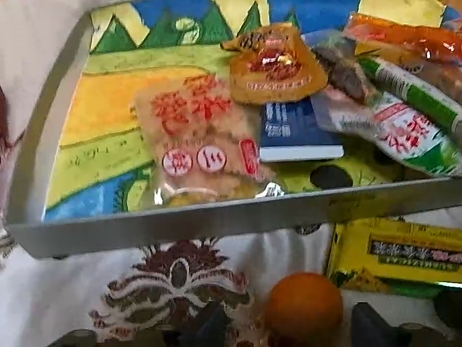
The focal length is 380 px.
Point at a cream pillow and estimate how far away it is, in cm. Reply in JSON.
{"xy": [28, 15], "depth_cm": 25.4}
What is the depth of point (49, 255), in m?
0.181
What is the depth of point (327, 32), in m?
0.294
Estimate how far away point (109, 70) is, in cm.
28.2
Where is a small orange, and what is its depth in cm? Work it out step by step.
Pixel: (304, 311)
Endpoints: (270, 291), (340, 326)
Span in pixels = √((340 - 270)² + (326 - 291)²) = 78 px
Real span ≈ 3.5 cm
Distance = focal length × real span / span in pixels = 380 × 3.5 / 78 = 17.1 cm
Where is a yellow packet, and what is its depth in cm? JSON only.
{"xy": [425, 257], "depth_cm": 18.6}
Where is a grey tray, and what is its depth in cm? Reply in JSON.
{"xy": [233, 216], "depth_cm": 18.7}
